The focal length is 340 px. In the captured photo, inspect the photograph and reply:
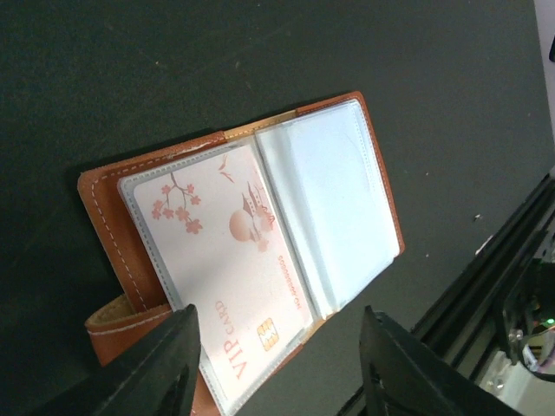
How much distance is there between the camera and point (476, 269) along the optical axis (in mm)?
305

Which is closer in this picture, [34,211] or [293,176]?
[34,211]

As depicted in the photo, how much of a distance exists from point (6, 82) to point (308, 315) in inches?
5.46

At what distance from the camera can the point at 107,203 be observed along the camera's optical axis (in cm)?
10.7

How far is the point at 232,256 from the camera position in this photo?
13.0 cm

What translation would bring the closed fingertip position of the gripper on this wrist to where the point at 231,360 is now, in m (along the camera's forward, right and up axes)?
(0.031, -0.018, -0.023)

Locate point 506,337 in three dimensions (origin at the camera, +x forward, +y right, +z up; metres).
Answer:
(0.317, 0.215, -0.120)

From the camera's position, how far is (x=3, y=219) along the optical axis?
0.312ft

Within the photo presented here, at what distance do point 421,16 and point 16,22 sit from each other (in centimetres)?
26.4

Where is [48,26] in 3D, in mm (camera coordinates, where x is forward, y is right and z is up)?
(104, -71, 57)

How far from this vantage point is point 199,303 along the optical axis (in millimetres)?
119

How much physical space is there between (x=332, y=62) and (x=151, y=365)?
0.176 metres

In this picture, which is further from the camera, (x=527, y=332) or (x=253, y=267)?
(x=527, y=332)

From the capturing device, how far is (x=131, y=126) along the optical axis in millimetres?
119

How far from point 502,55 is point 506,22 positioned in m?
0.047

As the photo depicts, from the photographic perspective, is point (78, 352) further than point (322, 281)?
No

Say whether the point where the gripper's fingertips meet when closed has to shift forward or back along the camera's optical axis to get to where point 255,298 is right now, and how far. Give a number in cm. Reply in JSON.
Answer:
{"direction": "forward", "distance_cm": 4.1}

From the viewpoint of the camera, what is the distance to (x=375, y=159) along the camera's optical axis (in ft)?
0.635

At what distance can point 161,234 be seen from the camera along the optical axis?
112 millimetres

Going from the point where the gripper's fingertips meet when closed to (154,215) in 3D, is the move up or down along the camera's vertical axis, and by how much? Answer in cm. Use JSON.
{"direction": "up", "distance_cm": 3.2}

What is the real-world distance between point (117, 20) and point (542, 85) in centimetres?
57.9

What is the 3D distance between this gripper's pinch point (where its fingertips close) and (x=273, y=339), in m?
0.050

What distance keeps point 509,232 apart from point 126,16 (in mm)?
406

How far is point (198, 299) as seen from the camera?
0.390ft

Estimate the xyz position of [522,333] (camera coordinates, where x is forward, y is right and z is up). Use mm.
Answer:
(345, 251, -126)

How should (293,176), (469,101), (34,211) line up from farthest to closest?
(469,101)
(293,176)
(34,211)

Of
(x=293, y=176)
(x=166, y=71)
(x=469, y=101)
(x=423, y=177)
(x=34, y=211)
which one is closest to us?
(x=34, y=211)
